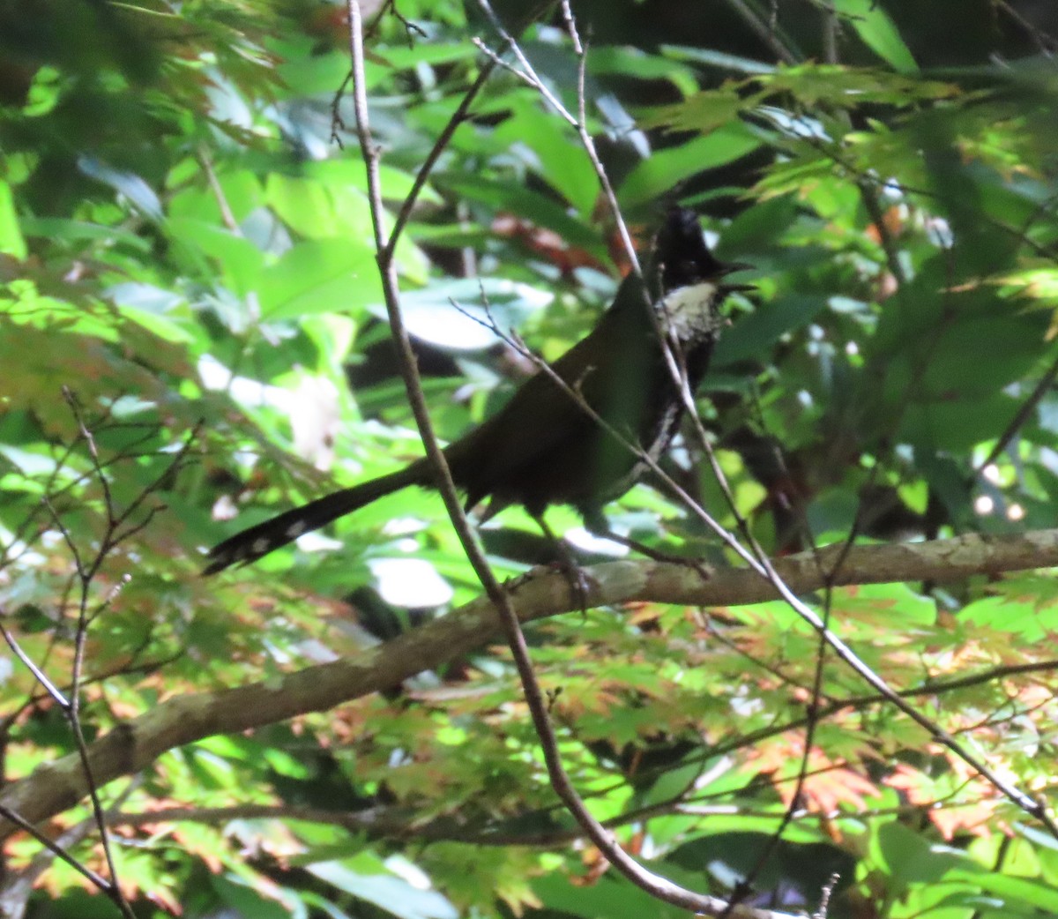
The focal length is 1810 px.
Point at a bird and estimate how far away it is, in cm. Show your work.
Position in the image: (555, 408)
Edge pixels: (207, 574), (749, 286)
Apparent span = sqrt((749 - 207)**2 + (574 - 286)**2) = 614 px
True span ~ 26.4 cm
Depth = focal length * true span / apparent span = 1810 * 26.4 / 614 = 77.8 cm
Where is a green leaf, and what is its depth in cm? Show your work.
Position in the image: (687, 162)
Edge pixels: (618, 194), (753, 131)
Apparent span = sqrt((753 - 618)**2 + (194 - 131)**2) = 149 px
True span ~ 7.0 cm
Depth = focal length * true span / apparent span = 1810 * 7.0 / 149 = 85.0 cm
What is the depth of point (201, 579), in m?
0.701
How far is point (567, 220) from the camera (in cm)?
93.0
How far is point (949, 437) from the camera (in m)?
0.807
